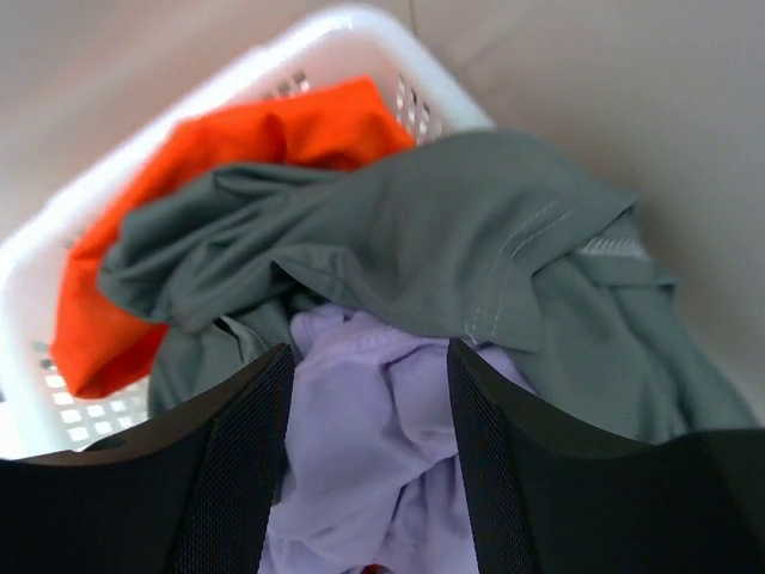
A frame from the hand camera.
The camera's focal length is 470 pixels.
A person stands in front of the camera, facing it. Which of their hands, right or left, is farther from the orange shirt at (239, 144)?
Answer:
left
Want the orange shirt at (239, 144) closer to the image centre? Push it from which side, right or left?
Answer:
left
